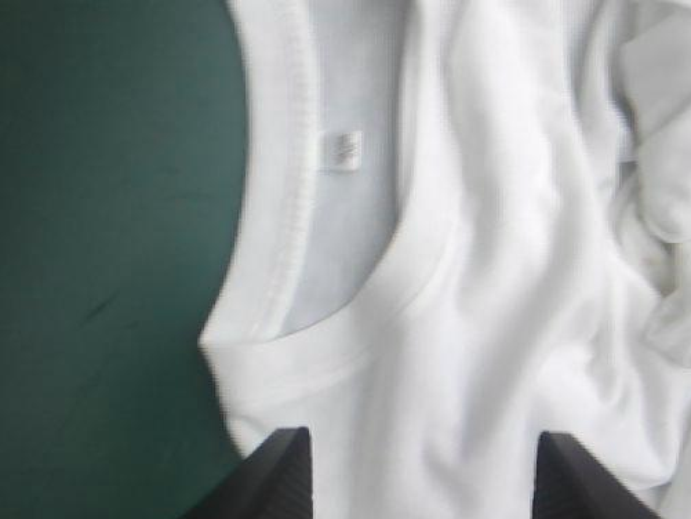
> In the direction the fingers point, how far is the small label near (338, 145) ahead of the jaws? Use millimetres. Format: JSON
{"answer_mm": 154}
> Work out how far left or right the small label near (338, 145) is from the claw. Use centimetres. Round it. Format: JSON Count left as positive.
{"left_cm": 3}
